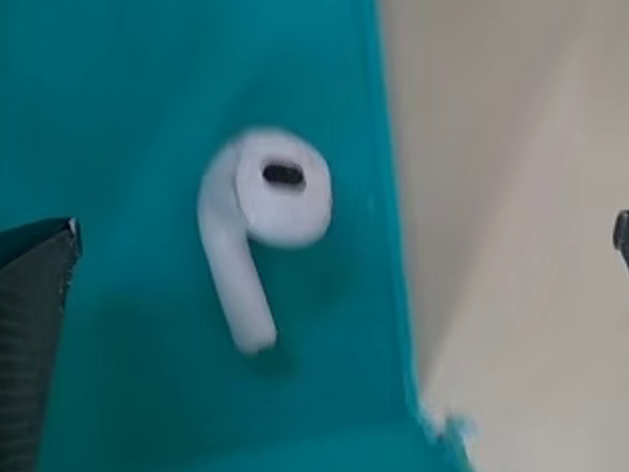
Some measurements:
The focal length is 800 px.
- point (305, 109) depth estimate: 14.1 cm
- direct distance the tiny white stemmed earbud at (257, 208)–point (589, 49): 7.3 cm
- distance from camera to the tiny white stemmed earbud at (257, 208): 12.7 cm
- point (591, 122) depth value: 15.1 cm
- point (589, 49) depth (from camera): 15.0 cm
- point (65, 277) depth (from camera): 9.5 cm
